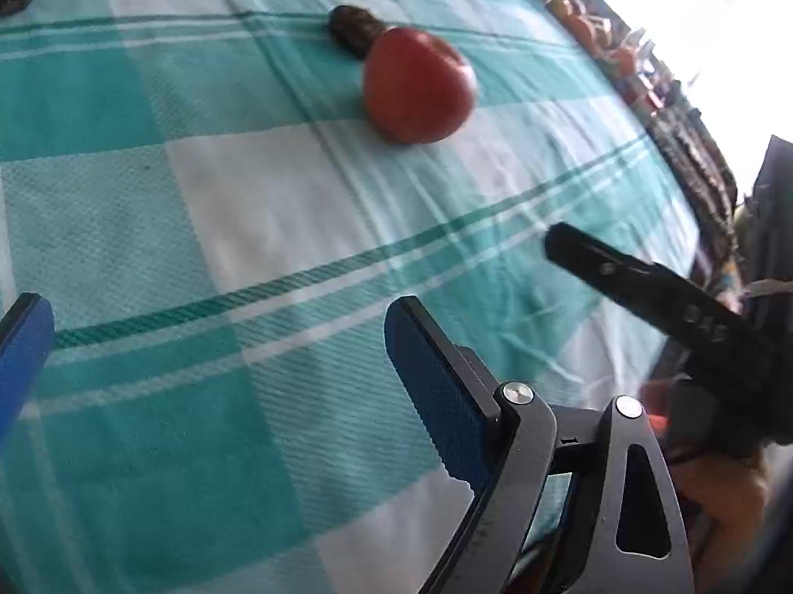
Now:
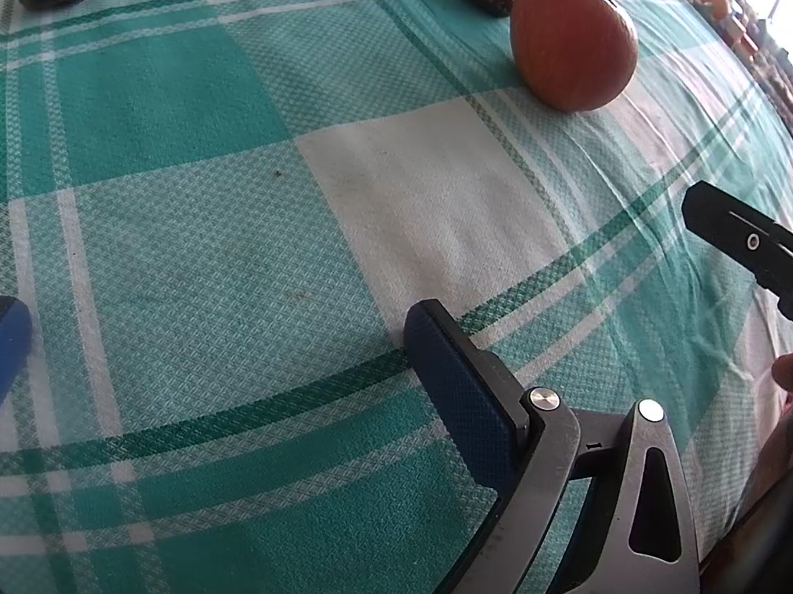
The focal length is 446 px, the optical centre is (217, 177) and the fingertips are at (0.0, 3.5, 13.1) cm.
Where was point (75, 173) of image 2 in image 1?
[2, 152]
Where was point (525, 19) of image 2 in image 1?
[373, 67]
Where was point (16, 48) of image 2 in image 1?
out of view
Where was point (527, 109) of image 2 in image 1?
[365, 137]
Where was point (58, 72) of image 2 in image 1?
out of view
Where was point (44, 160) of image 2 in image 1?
out of view
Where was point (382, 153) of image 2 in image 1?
[228, 160]
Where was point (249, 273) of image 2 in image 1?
[118, 234]
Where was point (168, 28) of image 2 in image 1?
[83, 46]
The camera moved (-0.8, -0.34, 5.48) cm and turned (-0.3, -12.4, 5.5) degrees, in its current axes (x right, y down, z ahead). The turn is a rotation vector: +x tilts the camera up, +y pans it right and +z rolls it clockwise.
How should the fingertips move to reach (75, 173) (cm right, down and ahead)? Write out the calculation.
Match in image 1: (2, 152)
Lens distortion: too large to triangulate
Estimated depth ~ 14.0 cm
Right of the camera = (x - centre x) * depth / focal length = (75 - 217) * 14.0 / 446 = -4.5 cm
Down from the camera = (y - centre y) * depth / focal length = (173 - 177) * 14.0 / 446 = -0.1 cm
Offset = (right, down, depth) - fingertips = (-4.5, -0.1, 14.0) - (0.0, 3.5, 13.1) = (-4.5, -3.6, 0.9) cm
Is that point where the fingertips would close? no
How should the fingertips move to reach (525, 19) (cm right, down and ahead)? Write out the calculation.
Match in image 1: (373, 67)
Lens distortion: too large to triangulate
Estimated depth ~ 14.9 cm
Right of the camera ~ 13.3 cm
Down from the camera ~ -6.8 cm
Offset = (right, down, depth) - fingertips = (13.3, -6.8, 14.9) - (0.0, 3.5, 13.1) = (13.3, -10.3, 1.8) cm
Is that point where the fingertips would close? no
